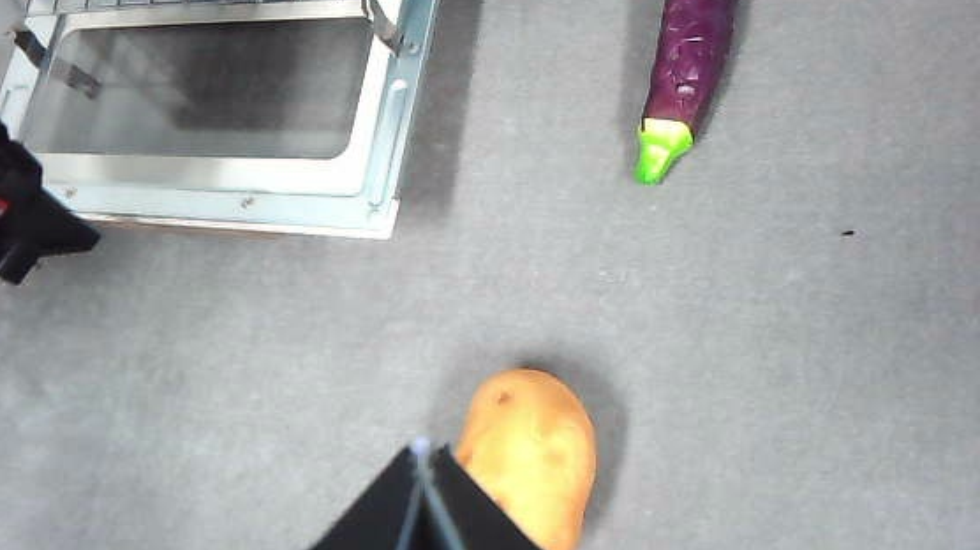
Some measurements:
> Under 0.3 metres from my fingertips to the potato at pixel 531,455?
yes
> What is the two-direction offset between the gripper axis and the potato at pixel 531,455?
0.044 metres right and 0.111 metres down
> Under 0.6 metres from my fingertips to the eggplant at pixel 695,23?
yes
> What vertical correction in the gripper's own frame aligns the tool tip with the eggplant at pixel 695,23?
0.063 metres up
